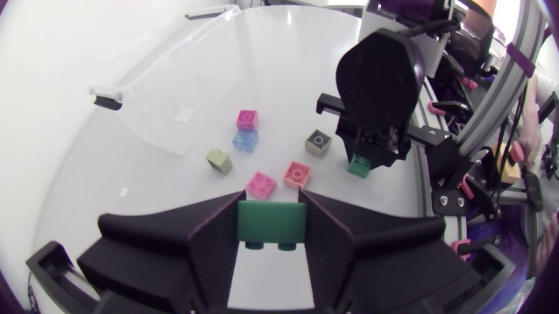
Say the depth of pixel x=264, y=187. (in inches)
It's about 10.5 inches away.
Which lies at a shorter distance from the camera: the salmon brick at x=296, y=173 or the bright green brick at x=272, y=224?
The bright green brick, it seems.
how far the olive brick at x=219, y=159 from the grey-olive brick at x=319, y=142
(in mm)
It's about 157 millimetres.
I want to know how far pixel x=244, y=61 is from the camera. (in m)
Roughly 0.478 metres from the viewpoint.
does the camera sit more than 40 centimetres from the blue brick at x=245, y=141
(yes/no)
No.
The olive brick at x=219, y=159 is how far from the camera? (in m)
It's 0.281 metres away.
